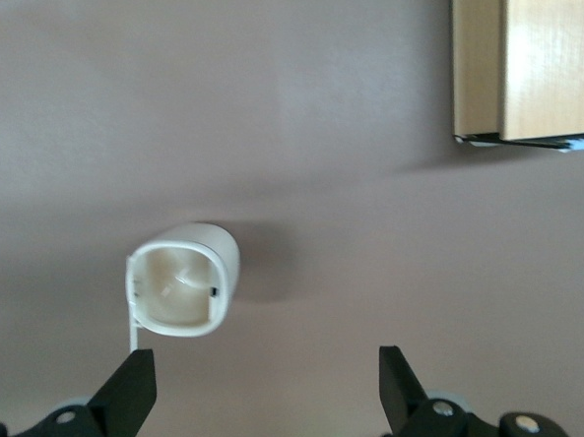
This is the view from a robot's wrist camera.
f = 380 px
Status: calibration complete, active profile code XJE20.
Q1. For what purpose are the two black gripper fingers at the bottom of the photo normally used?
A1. They are normally used to grasp and hold objects.

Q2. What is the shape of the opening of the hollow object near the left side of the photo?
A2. The opening is roughly a square with strongly rounded corners.

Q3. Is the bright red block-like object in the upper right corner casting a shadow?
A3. The block-like object in the upper right corner is a light wood colour rather than bright red, and a shadow is visible beside it.

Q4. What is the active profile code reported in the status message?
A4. XJE20

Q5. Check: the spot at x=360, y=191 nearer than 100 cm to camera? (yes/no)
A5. Yes

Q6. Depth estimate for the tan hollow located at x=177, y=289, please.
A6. 59.3 cm

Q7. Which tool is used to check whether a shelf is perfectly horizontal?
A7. A spirit level

